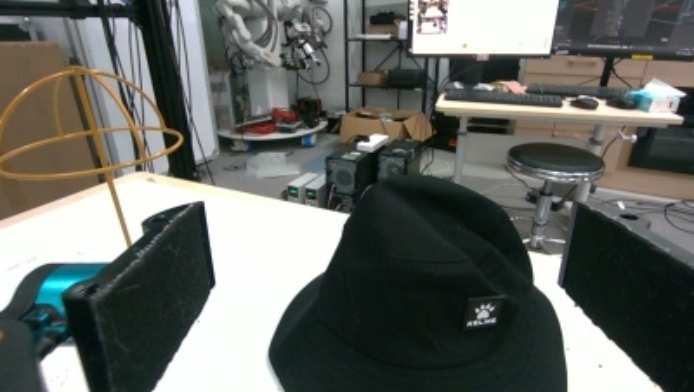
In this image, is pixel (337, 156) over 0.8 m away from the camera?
Yes.
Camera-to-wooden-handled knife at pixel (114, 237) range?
No wooden-handled knife visible.
